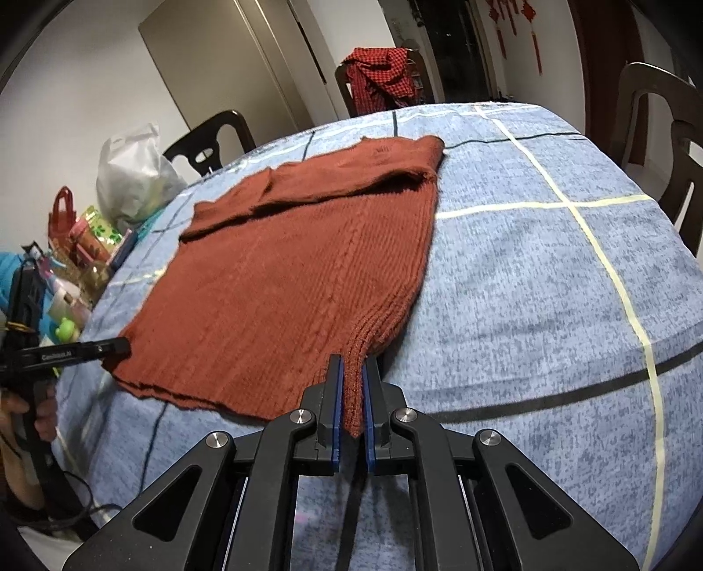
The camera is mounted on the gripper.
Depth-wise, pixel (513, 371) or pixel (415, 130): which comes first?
pixel (513, 371)
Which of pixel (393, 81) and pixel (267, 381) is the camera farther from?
pixel (393, 81)
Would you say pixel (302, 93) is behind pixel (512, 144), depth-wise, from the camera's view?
yes
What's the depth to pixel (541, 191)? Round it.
about 0.18 m
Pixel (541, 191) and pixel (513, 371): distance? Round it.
about 0.17 m
